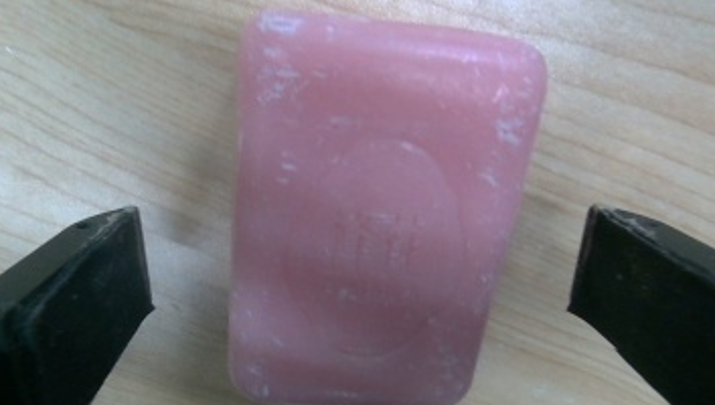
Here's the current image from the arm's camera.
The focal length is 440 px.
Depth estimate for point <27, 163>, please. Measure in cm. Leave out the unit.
9.3
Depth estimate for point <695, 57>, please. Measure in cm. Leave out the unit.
9.9
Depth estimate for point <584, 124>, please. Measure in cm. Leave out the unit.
10.2
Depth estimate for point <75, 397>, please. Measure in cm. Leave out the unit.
6.2
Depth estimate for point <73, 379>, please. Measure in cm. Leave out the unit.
6.2
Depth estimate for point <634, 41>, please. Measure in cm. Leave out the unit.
9.6
